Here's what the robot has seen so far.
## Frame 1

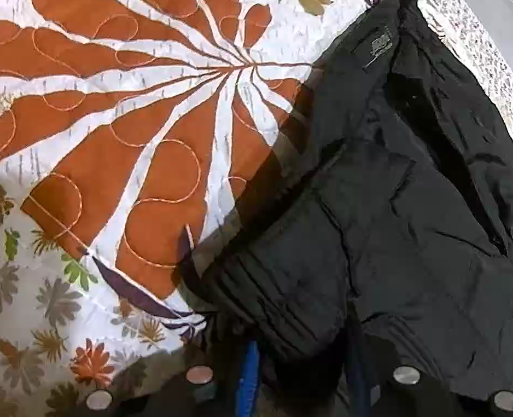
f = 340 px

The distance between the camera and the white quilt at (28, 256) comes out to 81mm.
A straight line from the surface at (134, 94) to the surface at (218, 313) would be 81mm long.
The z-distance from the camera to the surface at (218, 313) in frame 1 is 108mm.
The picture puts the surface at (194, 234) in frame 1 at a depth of 111mm.
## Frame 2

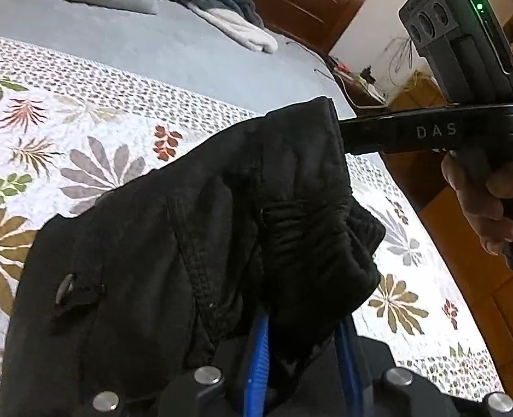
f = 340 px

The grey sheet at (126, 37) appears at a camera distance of 813mm.
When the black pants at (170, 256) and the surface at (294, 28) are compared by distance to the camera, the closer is the black pants at (170, 256).
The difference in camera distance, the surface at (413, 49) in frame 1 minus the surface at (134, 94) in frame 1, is 105mm.
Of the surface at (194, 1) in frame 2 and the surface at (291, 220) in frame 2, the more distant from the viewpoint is the surface at (194, 1) in frame 2.
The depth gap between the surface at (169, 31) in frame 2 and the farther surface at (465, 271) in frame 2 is 587mm.
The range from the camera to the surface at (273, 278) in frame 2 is 124mm.
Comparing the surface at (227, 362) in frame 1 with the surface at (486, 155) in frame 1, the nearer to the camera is the surface at (227, 362) in frame 1.
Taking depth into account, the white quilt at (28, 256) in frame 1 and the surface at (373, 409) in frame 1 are 101mm apart.
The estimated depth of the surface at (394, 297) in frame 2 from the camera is 544mm.
